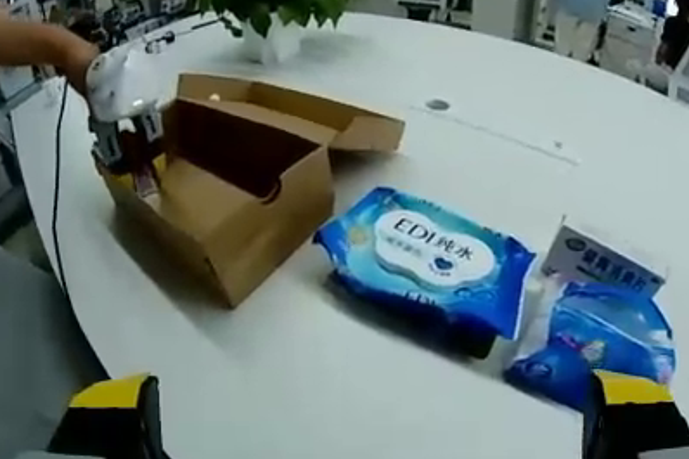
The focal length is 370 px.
Length of the blue wipes pack seen at (400, 252) (longest side)?
My estimate is 17.5 cm.

Depth reading at the box seen at (582, 253)?
The box seen at (582, 253) sits about 29.2 cm away.

